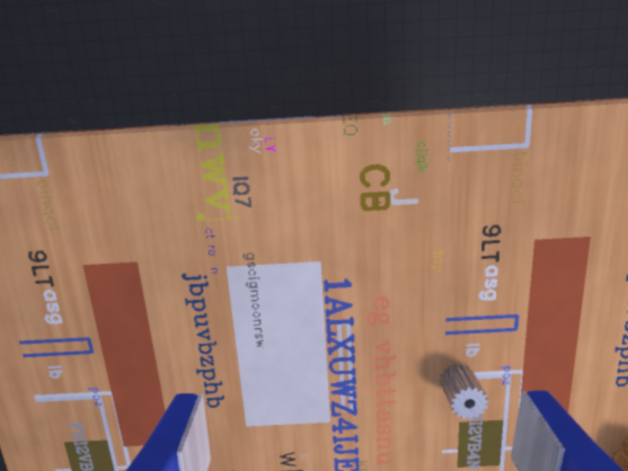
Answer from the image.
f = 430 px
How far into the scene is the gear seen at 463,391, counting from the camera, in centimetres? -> Approximately 23.3 cm
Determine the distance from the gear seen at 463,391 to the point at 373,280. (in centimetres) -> Approximately 7.6 cm
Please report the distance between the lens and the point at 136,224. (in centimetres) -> Approximately 22.8 cm
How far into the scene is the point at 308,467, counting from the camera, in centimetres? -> Approximately 27.6 cm
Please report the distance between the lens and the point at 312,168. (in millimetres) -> Approximately 219 mm
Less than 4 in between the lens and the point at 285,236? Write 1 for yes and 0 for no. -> 0
